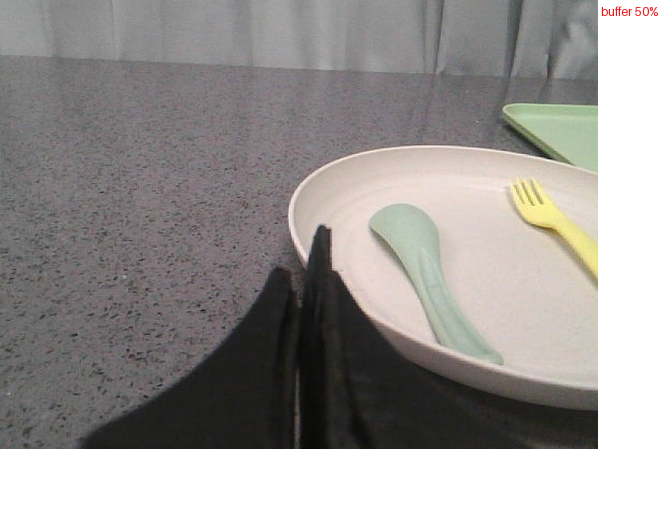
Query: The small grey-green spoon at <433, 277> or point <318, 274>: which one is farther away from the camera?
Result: small grey-green spoon at <433, 277>
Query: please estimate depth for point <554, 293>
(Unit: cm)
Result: 26.6
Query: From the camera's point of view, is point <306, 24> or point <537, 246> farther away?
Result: point <306, 24>
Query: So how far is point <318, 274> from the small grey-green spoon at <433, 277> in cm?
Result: 15.4
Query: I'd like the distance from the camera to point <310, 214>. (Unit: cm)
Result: 29.3
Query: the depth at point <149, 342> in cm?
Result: 22.7
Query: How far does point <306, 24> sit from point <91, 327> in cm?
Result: 56.7
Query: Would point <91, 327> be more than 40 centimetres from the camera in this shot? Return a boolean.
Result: False
